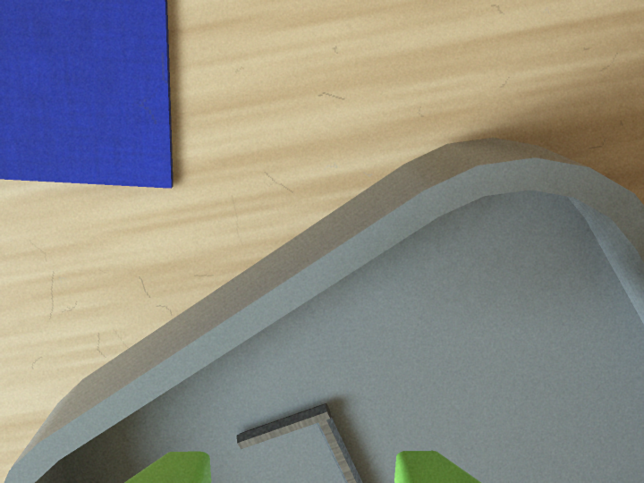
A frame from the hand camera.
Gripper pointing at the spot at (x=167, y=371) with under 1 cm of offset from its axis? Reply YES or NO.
NO.
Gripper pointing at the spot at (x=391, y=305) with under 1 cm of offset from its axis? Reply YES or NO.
NO.
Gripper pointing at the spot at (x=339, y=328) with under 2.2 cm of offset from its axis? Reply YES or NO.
YES.
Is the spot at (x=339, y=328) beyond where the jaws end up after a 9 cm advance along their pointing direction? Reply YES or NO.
NO.
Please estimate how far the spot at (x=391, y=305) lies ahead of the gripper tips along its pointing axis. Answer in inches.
It's 1.7 in.
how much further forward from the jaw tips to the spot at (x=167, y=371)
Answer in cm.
It's 2.2 cm.
